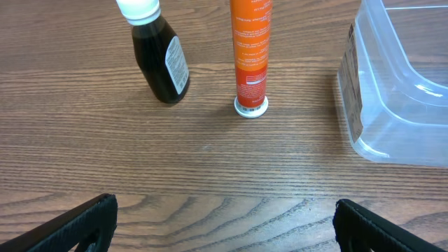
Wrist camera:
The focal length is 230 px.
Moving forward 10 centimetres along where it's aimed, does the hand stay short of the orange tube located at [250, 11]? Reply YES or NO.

NO.

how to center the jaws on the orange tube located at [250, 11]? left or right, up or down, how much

The offset is 1.6 centimetres right and 7.5 centimetres up.

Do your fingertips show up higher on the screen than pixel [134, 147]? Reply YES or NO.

NO.

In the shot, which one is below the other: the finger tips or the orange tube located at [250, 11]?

In the shot, the finger tips are below the orange tube located at [250, 11].

